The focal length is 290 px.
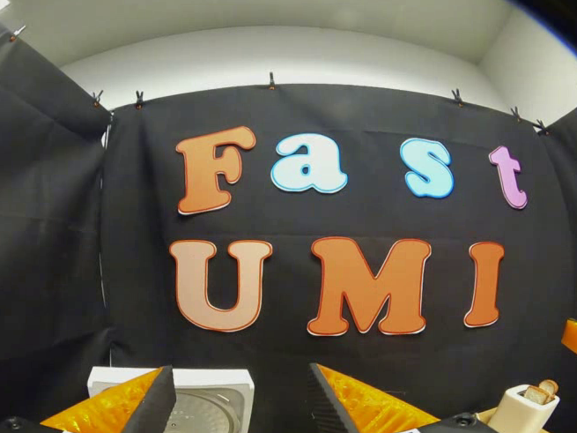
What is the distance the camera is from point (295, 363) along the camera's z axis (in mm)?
738

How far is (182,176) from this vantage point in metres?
0.939

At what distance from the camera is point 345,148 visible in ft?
3.003

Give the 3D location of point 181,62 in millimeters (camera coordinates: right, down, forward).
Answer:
(-466, -888, 1124)

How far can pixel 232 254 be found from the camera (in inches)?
33.35

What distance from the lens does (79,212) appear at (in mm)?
781

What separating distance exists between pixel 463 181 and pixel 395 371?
0.739 m

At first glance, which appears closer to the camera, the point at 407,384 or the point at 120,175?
the point at 407,384

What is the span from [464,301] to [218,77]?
1346mm

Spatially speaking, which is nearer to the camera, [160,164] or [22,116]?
[22,116]

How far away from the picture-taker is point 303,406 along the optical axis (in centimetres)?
70.1

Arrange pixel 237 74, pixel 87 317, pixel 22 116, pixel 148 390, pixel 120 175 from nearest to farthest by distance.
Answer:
pixel 148 390
pixel 22 116
pixel 87 317
pixel 120 175
pixel 237 74

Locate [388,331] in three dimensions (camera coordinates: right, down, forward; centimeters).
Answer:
(30.6, 36.2, 72.5)

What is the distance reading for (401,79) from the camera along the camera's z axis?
3.940 feet

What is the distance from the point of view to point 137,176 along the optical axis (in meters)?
0.958

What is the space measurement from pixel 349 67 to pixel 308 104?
448 millimetres

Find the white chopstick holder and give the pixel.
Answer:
(521,415)

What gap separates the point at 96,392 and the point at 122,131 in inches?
44.49
